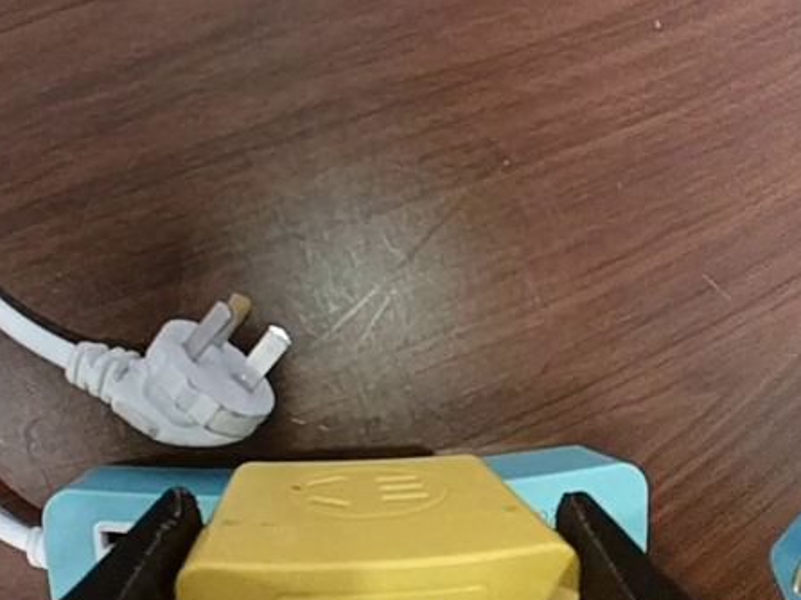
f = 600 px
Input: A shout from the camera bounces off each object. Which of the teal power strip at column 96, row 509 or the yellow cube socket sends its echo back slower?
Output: the teal power strip
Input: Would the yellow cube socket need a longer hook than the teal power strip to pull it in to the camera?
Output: no
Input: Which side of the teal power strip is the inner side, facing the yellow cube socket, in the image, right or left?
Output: right
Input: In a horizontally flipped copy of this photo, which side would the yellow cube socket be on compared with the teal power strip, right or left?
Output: left
